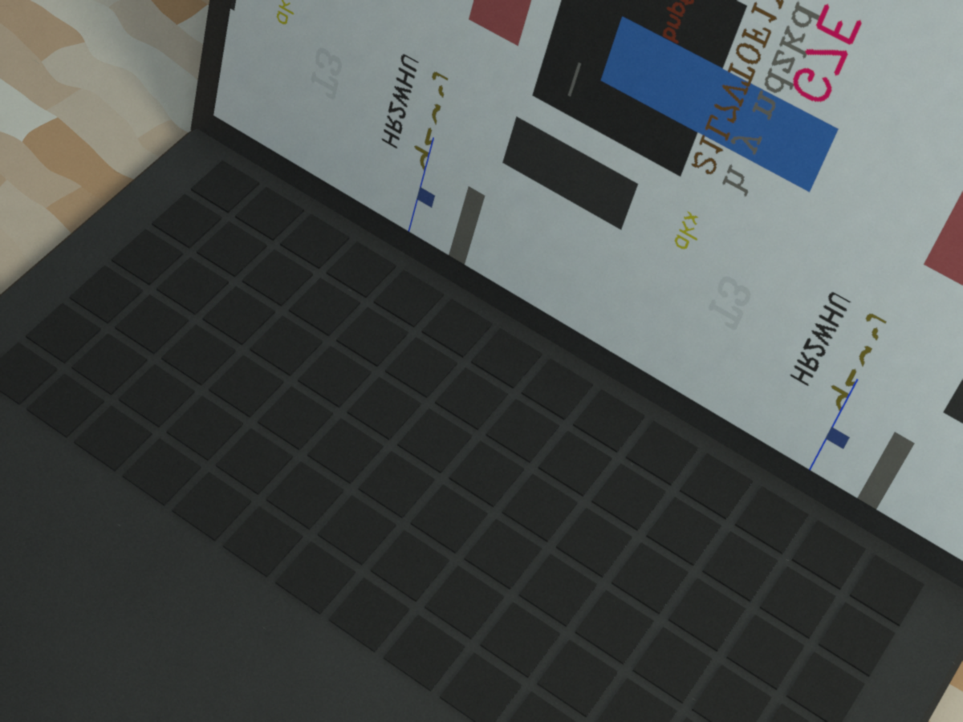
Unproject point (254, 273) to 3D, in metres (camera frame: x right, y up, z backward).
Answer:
(-0.072, 0.028, -0.496)

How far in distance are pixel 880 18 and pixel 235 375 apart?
0.214m

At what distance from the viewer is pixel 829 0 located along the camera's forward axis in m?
0.391

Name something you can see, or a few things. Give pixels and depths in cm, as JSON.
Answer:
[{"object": "laptop", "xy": [505, 376], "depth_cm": 48.0}]

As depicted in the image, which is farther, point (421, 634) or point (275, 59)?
point (275, 59)

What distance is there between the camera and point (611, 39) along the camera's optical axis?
0.429 meters

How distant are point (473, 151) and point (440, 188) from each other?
0.019 m

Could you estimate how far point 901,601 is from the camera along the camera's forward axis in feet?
1.456

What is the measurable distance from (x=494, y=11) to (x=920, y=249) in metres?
0.137

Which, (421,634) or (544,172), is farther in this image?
(544,172)

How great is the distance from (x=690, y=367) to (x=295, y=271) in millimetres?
130

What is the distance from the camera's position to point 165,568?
436mm

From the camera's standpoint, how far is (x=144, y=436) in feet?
1.507

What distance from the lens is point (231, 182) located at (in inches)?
20.37

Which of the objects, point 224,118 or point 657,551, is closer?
point 657,551

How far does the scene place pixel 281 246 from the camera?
1.655ft

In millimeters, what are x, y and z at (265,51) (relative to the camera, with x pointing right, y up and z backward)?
(-69, 99, -499)

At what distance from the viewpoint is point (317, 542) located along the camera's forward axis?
0.444 meters
